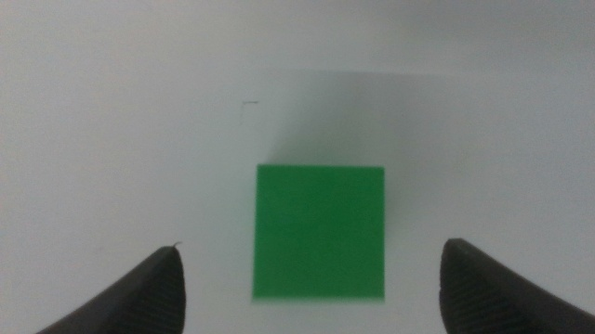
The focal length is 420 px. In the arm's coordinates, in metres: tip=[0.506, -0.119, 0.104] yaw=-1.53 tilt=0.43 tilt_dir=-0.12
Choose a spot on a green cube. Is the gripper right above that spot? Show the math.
Green cube: at (319, 240)
Spot straight below the gripper: (306, 252)
Offset right in the image ≈ 0.005 m
Offset up in the image ≈ 0.005 m
Image right, in the arm's axes = (cos(yaw), sin(yaw)) = (cos(-1.53), sin(-1.53)) = (0.041, -0.999)
Image up, in the arm's axes = (-sin(yaw), cos(yaw)) = (0.999, 0.041)
Move = offset right × image right + offset up × image up = 0.005 × (0.041, -0.999) + 0.005 × (0.999, 0.041) = (0.005, -0.005) m
Goal = tip + move = (0.506, -0.119) + (0.005, -0.005) = (0.511, -0.124) m
Distance to move = √(0.005² + (-0.005)²) = 0.007 m
Lined up (within 0.02 m)? 0.007 < 0.02, so yes
